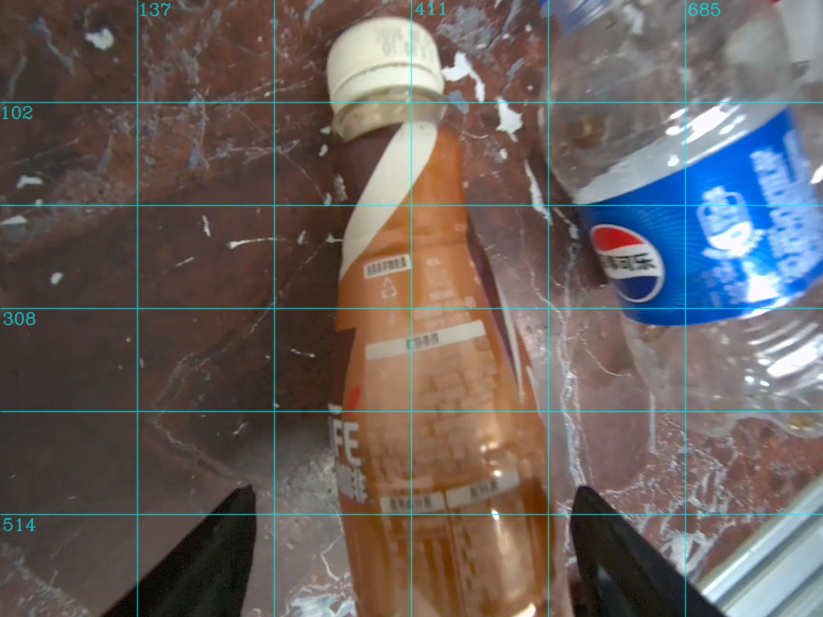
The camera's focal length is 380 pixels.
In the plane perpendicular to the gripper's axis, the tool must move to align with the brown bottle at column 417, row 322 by 0 centimeters right and 4 centimeters up.
